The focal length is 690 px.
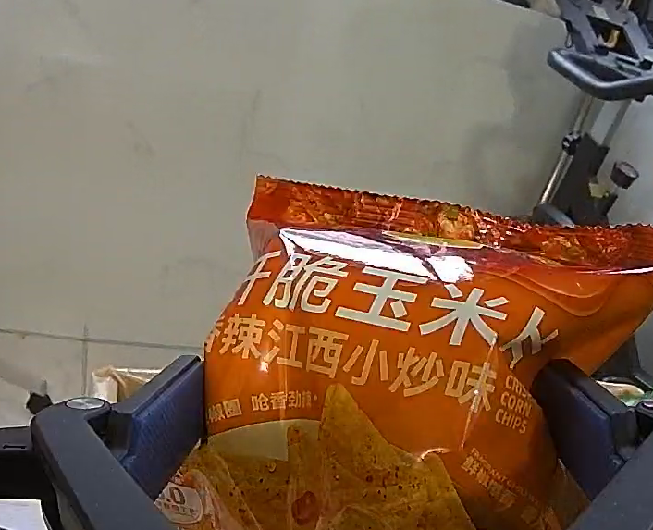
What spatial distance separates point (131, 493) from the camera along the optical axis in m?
0.077

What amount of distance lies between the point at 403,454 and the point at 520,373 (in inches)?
1.05

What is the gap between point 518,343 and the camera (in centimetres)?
12.2

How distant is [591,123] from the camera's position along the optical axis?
1315 mm

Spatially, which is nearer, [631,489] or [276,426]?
[631,489]

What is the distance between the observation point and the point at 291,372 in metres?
0.124

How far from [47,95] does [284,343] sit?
4.657 ft

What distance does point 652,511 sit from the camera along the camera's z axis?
2.70 inches

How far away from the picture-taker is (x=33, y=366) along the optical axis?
1425mm

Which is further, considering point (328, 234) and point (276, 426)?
point (328, 234)

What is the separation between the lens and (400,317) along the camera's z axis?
4.85 inches

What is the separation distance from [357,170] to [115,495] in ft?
5.068

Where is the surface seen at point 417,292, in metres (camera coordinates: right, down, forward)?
(0.017, 0.005, 0.125)

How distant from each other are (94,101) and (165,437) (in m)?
1.412

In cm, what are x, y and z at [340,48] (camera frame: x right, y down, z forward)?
(2.9, -48.0, 147.6)

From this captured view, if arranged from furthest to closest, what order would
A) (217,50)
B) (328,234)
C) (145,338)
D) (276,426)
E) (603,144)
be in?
(145,338) > (217,50) > (603,144) > (328,234) > (276,426)

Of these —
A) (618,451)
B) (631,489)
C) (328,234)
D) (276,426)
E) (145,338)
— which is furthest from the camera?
(145,338)

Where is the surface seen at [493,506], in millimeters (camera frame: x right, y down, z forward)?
(29, 44, 116)

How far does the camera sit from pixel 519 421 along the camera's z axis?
0.392 feet

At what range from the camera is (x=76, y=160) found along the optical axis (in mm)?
1428

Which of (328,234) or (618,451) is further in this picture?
(328,234)

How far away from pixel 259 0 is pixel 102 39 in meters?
0.349

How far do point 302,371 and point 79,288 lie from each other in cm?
152.9
